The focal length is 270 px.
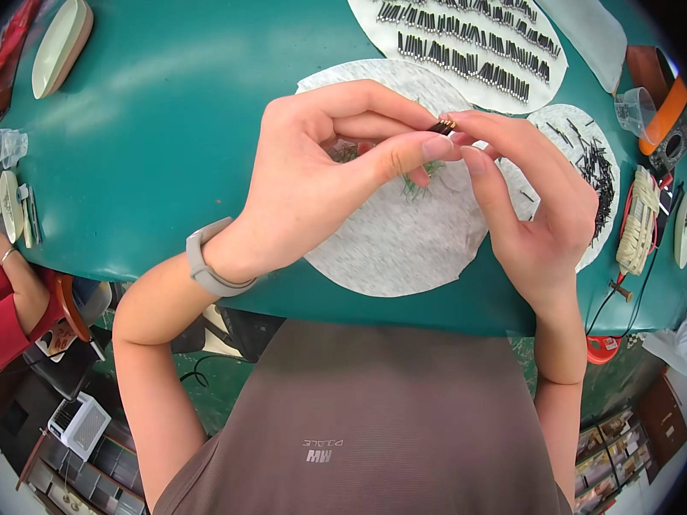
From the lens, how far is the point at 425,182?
156 millimetres

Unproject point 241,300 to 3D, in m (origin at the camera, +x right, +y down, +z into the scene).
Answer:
(-0.133, 0.056, 0.327)

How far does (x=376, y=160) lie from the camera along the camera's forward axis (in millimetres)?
123

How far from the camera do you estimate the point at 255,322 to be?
0.468 meters

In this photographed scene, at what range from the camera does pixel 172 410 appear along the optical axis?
0.175 m

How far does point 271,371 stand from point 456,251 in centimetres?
21.9

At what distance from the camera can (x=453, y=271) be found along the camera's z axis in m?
0.226

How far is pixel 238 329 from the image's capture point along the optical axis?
451 mm

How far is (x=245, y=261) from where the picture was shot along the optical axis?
148 mm

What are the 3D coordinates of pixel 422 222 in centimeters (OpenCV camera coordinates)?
(6.4, -2.9, 21.0)

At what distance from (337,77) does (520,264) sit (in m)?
0.176

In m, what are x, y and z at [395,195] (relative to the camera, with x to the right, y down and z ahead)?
(0.041, -0.049, 0.201)

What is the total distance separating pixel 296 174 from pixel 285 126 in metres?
0.024

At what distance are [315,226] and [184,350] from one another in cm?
55.0

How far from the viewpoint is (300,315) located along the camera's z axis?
0.324 metres

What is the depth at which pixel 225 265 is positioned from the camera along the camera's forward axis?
153 mm
